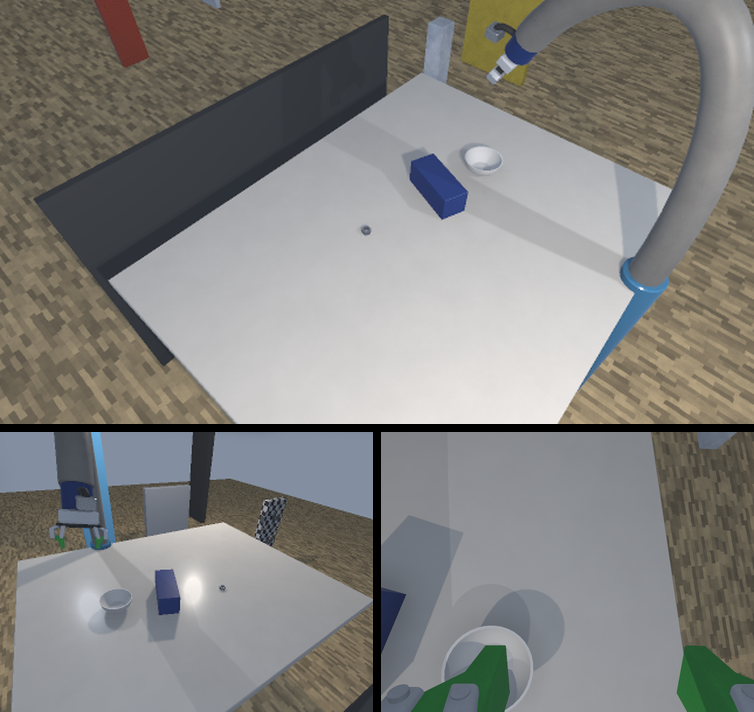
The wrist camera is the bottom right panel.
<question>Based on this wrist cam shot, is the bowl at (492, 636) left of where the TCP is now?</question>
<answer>yes</answer>
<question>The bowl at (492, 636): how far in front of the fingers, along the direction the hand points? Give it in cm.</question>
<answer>18.1 centimeters</answer>
